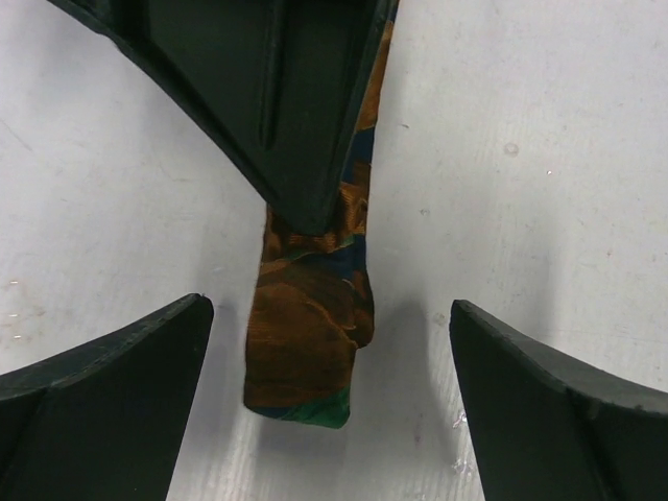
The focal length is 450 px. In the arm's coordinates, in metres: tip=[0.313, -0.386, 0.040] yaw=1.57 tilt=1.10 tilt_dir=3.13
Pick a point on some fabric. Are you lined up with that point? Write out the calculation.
Fabric: at (310, 326)
Spot straight below the gripper: (327, 307)
Gap right in the image: about -0.004 m
Gap up in the image: about -0.007 m
Image right, in the arm's axes = (cos(yaw), sin(yaw)) = (cos(1.57), sin(1.57)) = (0.001, 1.000)
Image up, in the arm's axes = (-sin(yaw), cos(yaw)) = (-1.000, 0.001)
Move = gap right * image right + gap up * image up = -0.004 * (0.001, 1.000) + (-0.007) * (-1.000, 0.001) = (0.007, -0.004) m
New position = tip + move = (0.313, -0.386) + (0.007, -0.004) = (0.320, -0.390) m
Distance to move = sqrt(0.007^2 + (-0.004)^2) = 0.008 m
Lined up (within 0.02 m)? 0.008 < 0.02, so yes
